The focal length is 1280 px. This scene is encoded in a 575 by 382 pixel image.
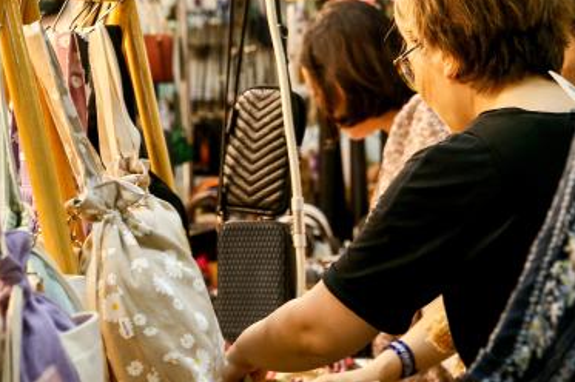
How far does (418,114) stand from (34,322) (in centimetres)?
218

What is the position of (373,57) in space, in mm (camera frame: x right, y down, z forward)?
(252, -390, 3726)

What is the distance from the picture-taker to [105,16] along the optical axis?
202 cm

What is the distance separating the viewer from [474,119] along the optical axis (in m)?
2.02

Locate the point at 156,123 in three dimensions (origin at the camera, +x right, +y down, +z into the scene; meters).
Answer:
(-0.21, -0.11, 2.10)

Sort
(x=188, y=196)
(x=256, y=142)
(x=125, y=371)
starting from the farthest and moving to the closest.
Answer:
(x=188, y=196) > (x=256, y=142) > (x=125, y=371)

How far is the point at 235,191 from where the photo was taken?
9.08ft

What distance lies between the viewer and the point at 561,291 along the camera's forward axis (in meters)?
1.04

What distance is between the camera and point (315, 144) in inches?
271

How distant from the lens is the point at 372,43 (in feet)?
12.3

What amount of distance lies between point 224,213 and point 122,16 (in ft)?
2.50

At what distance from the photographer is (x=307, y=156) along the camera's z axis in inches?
267

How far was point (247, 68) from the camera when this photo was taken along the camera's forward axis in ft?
24.5

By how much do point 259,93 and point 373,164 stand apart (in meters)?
4.86

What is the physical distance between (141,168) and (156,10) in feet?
18.2

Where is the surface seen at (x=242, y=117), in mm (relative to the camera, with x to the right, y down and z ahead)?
(-97, -159, 2780)

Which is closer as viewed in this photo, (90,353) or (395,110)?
(90,353)

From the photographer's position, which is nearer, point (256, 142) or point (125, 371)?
point (125, 371)

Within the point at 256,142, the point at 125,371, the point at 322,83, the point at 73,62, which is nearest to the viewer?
the point at 125,371

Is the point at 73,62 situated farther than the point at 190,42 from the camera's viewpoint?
No

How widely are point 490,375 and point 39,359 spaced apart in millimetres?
424

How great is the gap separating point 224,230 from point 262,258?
0.31ft

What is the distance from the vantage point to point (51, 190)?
156 centimetres
